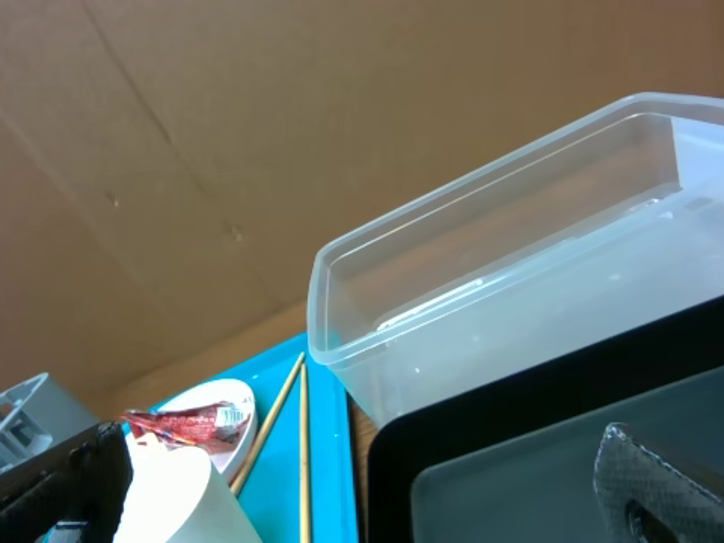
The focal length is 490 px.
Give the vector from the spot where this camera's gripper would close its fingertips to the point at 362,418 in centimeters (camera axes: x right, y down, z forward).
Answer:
(0.1, 8.3, 29.8)

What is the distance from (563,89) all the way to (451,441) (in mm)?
446

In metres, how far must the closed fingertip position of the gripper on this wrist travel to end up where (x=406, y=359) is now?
0.207

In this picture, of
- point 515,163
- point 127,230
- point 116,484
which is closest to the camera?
point 116,484

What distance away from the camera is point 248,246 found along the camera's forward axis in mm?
624

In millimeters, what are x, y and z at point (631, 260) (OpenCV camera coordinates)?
(153, -6, 277)

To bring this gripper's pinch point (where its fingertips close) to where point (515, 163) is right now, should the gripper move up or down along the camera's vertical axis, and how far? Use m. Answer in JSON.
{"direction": "up", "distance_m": 0.128}

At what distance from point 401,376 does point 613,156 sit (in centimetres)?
28.6

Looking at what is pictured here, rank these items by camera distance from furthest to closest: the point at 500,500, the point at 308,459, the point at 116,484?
the point at 308,459
the point at 500,500
the point at 116,484

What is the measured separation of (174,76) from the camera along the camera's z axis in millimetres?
532

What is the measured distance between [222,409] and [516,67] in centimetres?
48.4

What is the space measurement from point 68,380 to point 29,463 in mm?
735

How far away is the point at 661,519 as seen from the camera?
7.6 centimetres

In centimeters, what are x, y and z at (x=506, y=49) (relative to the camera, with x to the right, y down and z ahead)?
(16.1, -24.9, 54.4)

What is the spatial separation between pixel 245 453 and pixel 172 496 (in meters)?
0.129

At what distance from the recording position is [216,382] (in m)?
0.515

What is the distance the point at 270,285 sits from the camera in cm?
64.9

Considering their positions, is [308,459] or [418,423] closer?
[418,423]

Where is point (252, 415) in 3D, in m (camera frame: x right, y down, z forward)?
(-0.097, 0.128, 0.434)

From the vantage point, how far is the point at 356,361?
297 millimetres

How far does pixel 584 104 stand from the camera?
0.576m

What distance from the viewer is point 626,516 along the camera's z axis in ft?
0.277

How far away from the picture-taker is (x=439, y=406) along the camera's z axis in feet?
0.999

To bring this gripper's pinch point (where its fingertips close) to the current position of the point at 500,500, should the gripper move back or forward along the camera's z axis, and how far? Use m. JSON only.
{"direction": "forward", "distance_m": 0.182}

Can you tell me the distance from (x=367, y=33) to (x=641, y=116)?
0.289 m

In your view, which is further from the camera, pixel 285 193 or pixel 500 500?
pixel 285 193

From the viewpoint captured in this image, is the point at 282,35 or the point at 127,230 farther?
the point at 127,230
